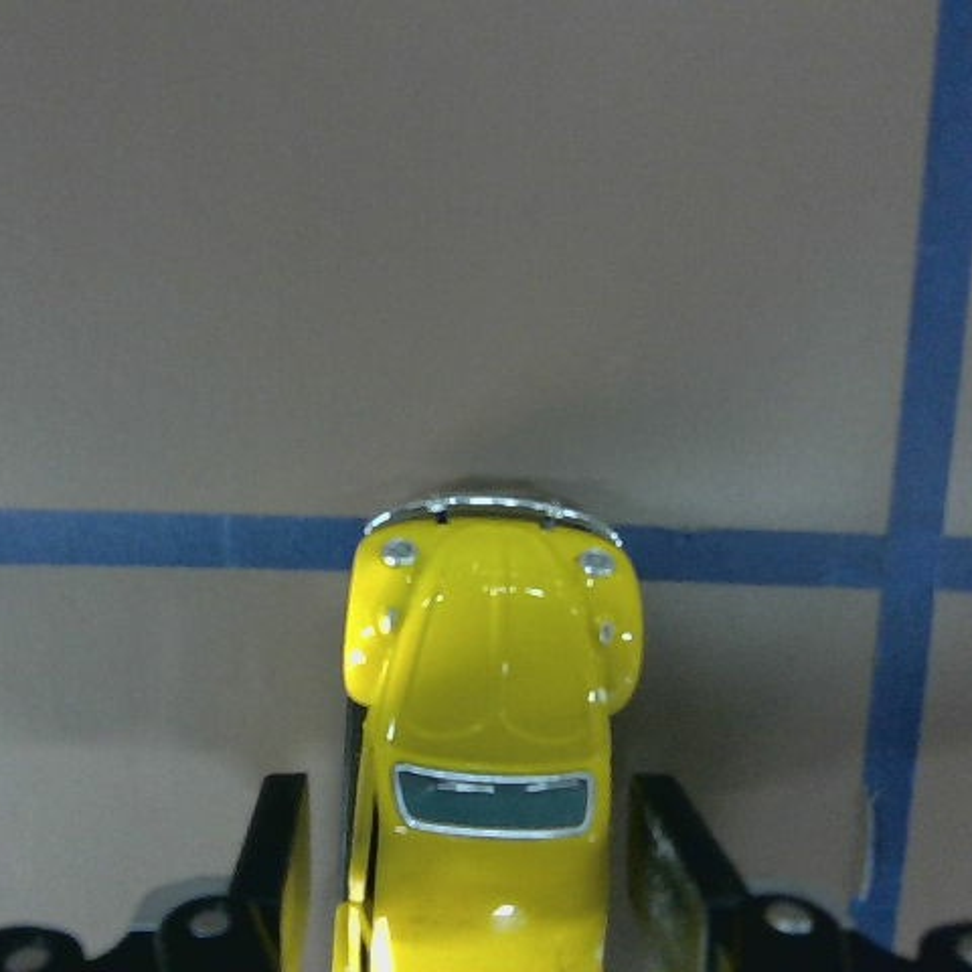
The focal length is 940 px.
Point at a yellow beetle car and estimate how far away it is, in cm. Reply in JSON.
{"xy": [487, 687], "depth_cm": 13.8}
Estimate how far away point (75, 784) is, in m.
0.174
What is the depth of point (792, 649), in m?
0.171
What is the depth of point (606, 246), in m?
0.161
